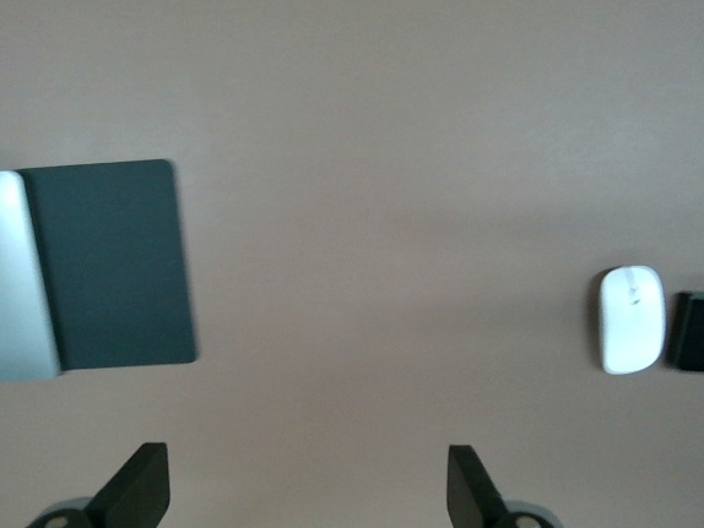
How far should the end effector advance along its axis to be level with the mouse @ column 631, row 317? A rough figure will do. That'd be 31 cm.
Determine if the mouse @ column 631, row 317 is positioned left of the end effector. No
